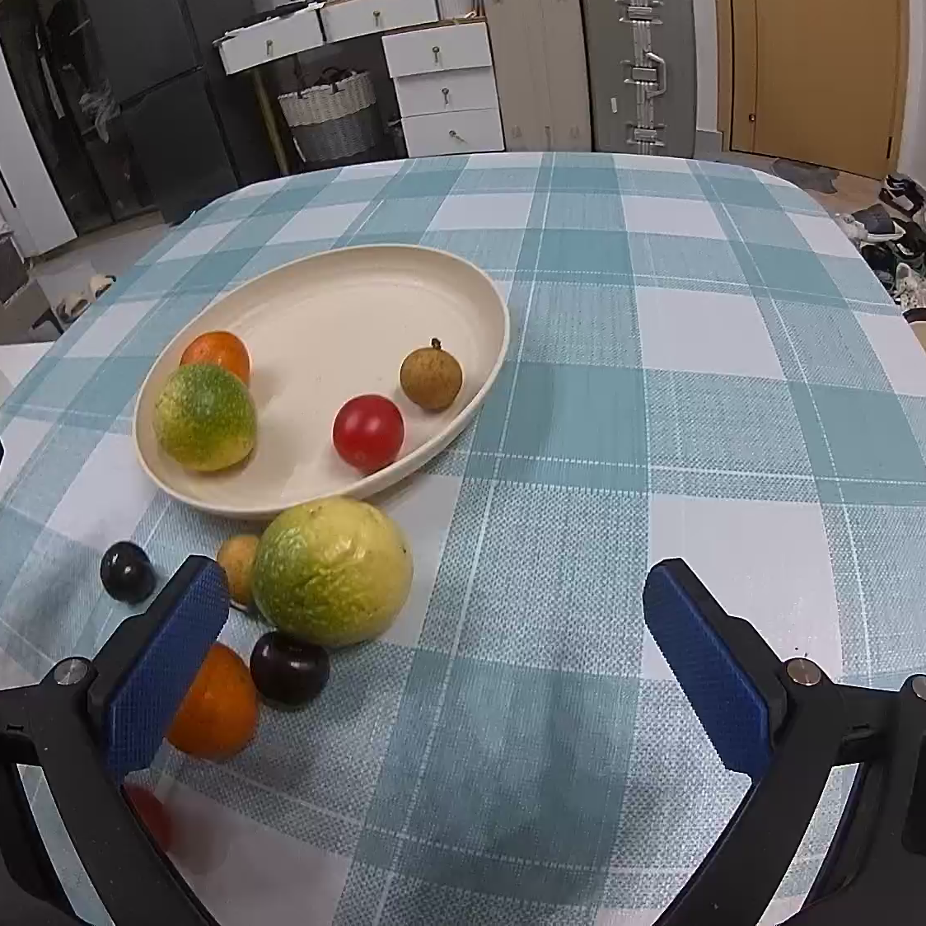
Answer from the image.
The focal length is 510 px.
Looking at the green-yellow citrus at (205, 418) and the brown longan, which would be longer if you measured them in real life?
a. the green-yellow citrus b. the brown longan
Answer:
a. the green-yellow citrus
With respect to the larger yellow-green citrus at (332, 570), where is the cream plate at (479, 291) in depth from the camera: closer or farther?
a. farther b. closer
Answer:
a. farther
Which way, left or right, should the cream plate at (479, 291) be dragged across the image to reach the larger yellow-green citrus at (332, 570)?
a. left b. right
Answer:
a. left
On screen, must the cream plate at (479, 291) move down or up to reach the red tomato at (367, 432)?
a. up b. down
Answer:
b. down
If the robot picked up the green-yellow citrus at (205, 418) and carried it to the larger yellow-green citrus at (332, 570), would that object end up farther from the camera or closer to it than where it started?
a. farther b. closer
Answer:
b. closer
